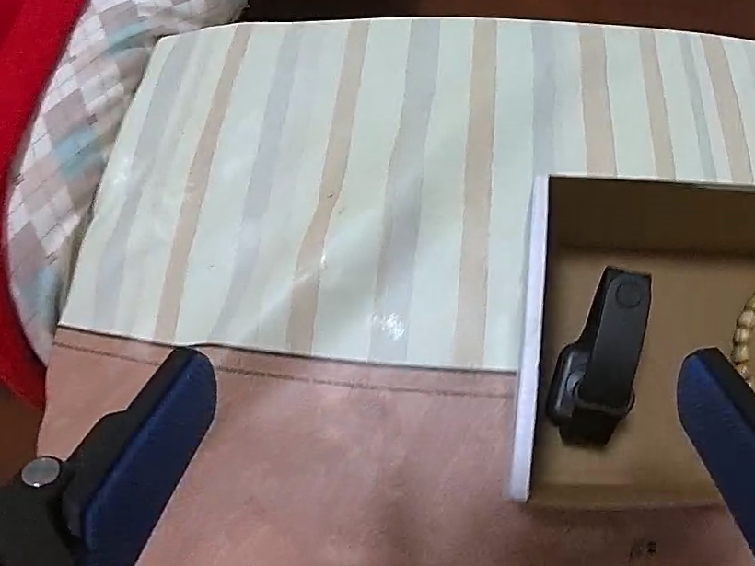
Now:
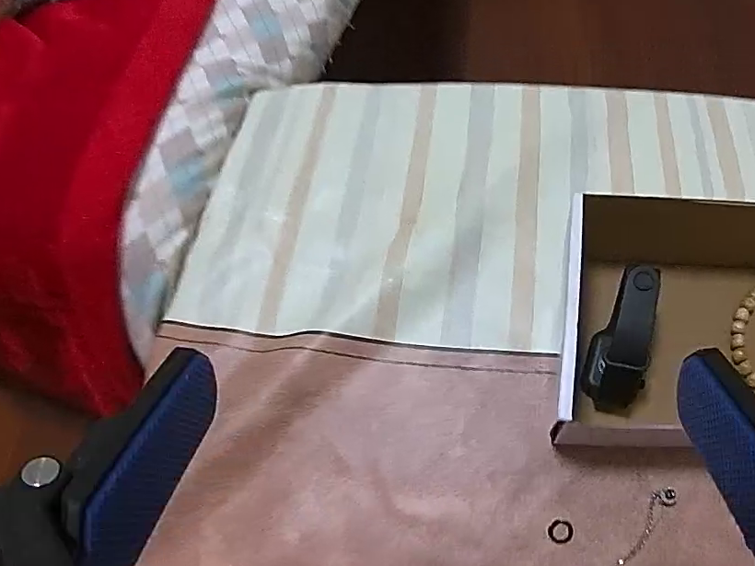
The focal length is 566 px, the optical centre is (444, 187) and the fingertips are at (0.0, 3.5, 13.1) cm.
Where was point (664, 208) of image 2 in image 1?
[655, 193]
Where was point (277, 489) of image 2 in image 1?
[189, 532]
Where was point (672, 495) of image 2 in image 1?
[653, 546]
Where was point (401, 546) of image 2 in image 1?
out of view
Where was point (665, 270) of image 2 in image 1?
[654, 267]
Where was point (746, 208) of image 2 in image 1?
out of view
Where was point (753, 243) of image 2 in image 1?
out of view
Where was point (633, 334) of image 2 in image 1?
[614, 365]
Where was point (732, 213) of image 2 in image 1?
[740, 200]
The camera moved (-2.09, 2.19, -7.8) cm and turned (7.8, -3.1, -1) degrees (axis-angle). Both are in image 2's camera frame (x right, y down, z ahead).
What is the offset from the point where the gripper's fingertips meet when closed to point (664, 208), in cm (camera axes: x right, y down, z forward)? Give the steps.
Match in image 1: (655, 193)
Lens distortion: small
With the camera's turn undone = (655, 193) rotated by (-7.8, 3.1, 1) degrees = (692, 276)
Parallax in y = 276 - 208 = 68 px
Pixels from centre = 276 - 187 = 89 px
Depth = (focal length * move down - pixels from centre * move ahead) / parallax = (566 * 2.19 - 89 * (-7.8)) / 68 = (1239.54 - (-694.2)) / 68 = 1933.74 / 68 = 28.4 cm
Right of the camera ≈ 11.7 cm
Down from the camera ≈ 1.1 cm
From the fingertips = (right, down, depth) - fingertips = (11.7, 1.1, 28.4) - (0.0, 3.5, 13.1) = (11.7, -2.4, 15.3) cm
Is that point where the fingertips would close? no
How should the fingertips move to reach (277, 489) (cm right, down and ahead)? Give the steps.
Match in image 1: (189, 532)
Lens distortion: too large to triangulate
Depth ≈ 27.4 cm
Right of the camera ≈ -9.3 cm
Down from the camera ≈ 16.9 cm
From the fingertips = (right, down, depth) - fingertips = (-9.3, 16.9, 27.4) - (0.0, 3.5, 13.1) = (-9.3, 13.4, 14.3) cm
Is that point where the fingertips would close? no
